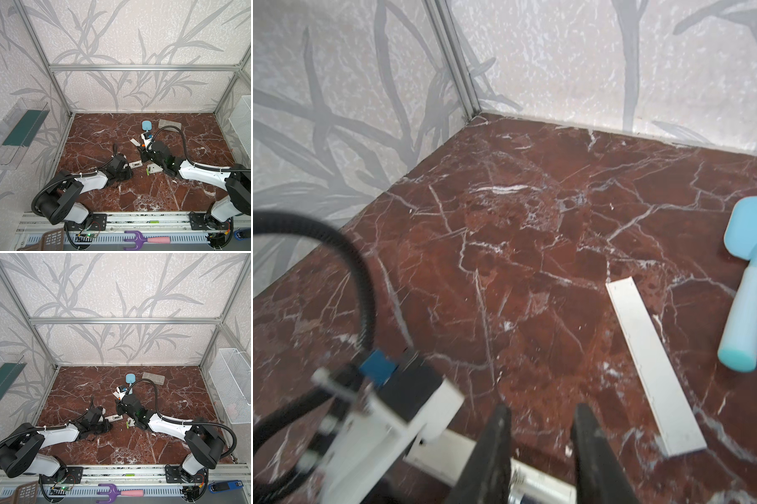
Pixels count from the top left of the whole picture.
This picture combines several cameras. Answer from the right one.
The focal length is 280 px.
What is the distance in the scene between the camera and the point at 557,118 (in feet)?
1.908

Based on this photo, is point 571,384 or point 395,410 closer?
point 395,410

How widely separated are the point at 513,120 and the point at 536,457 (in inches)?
21.83

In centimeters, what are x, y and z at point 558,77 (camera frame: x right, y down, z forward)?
(10.3, -30.5, 52.2)

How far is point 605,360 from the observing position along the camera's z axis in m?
0.255

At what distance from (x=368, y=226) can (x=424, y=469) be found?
1.202 ft

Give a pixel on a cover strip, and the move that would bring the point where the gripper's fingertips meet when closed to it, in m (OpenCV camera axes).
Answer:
[654, 367], offset (0.122, 0.044, 0.143)

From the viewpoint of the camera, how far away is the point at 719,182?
0.339 m

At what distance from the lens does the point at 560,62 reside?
0.501 metres

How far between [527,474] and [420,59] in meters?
0.685

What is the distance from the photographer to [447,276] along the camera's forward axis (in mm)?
380

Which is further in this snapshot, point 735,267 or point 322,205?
point 322,205

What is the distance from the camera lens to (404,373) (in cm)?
17.6

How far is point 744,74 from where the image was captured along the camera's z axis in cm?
33.9

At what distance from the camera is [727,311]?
0.245 m

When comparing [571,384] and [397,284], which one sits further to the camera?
[397,284]

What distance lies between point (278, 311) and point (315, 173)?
239 mm

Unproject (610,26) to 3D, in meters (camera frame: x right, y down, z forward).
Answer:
(0.160, -0.317, 0.413)
